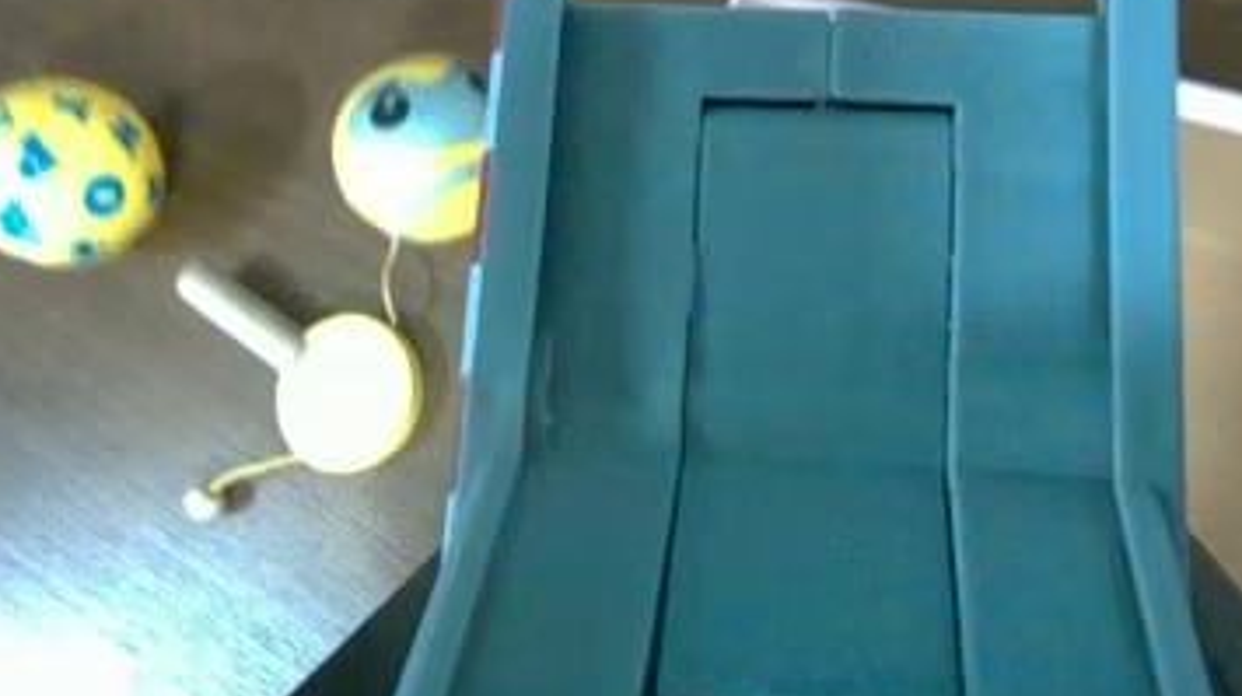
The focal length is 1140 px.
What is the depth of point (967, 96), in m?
0.083
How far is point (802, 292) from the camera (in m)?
0.081
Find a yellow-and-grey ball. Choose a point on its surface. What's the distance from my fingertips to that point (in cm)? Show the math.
Where the fingertips would meet: at (757, 598), depth ≈ 9.5 cm
Yellow-and-grey ball: at (57, 155), depth ≈ 37.6 cm
Ahead = object depth - fingertip depth = 37.6 - 9.5 = 28.1 cm
Right of the fingertips ≈ -23.4 cm
Down from the fingertips ≈ -4.3 cm
Straight-line distance = √(ahead² + right² + down²) = √(28.1² + (-23.4)² + (-4.3)²) = 36.8 cm
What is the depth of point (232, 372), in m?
0.399
